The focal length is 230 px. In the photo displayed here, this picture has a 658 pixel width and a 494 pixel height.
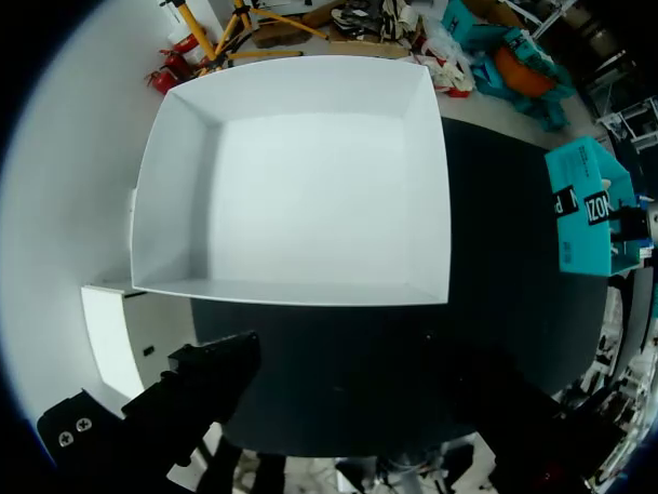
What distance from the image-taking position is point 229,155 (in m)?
0.359

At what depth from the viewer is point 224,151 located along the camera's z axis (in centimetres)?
35.9

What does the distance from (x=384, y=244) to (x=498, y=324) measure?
0.918ft

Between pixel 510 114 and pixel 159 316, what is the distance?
2684mm

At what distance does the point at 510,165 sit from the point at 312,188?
0.401m

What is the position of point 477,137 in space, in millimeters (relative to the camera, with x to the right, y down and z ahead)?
(285, -218, 341)

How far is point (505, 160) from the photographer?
33.7cm

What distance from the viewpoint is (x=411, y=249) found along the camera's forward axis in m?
0.323

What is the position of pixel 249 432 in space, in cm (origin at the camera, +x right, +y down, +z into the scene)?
(-17.7, 38.9, 34.2)

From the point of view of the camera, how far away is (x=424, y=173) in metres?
0.265

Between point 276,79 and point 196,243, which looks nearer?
point 276,79

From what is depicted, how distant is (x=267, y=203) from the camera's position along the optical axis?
0.353m

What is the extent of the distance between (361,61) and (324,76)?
2.36 inches

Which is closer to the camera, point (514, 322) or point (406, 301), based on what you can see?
point (406, 301)

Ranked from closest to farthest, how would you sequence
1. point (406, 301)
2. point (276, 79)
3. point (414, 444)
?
point (406, 301) < point (276, 79) < point (414, 444)

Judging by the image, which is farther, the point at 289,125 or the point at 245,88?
the point at 289,125

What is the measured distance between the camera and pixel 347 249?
1.131 ft

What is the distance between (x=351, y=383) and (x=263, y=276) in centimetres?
23.3

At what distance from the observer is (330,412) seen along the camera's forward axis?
13.25 inches

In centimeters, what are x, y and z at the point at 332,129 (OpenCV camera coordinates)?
(0.4, -20.0, 35.1)

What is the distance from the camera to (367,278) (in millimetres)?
342

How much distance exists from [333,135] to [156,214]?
308 millimetres

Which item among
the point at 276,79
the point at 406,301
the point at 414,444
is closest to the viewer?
the point at 406,301
